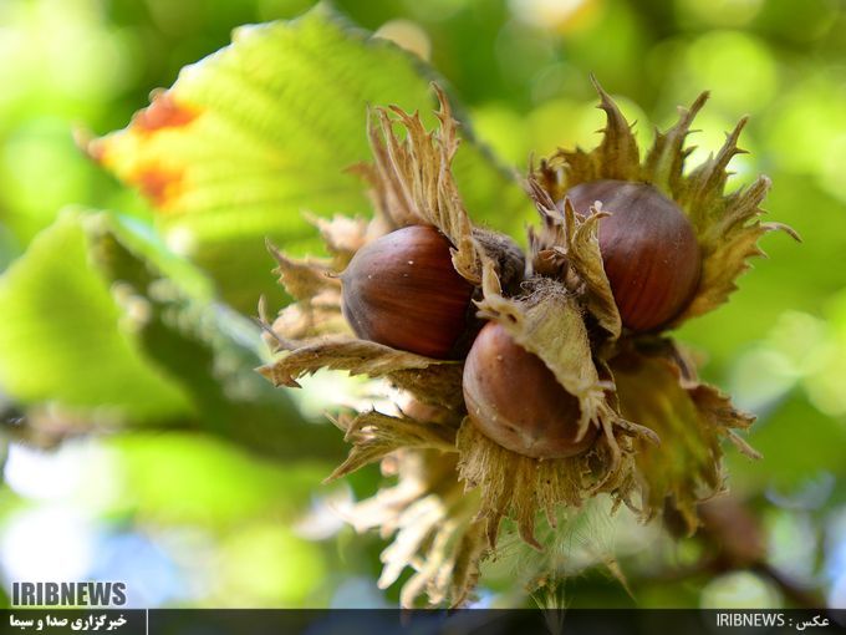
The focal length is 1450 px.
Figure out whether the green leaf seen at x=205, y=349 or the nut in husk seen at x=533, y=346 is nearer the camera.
nut in husk
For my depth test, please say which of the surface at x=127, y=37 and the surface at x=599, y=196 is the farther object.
surface at x=127, y=37
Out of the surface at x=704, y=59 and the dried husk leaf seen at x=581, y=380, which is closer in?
dried husk leaf seen at x=581, y=380
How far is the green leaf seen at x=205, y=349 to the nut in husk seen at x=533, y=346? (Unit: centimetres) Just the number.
8.9
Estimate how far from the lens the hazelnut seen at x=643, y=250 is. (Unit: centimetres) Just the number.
16.6
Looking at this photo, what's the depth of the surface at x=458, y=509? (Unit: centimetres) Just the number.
18.2
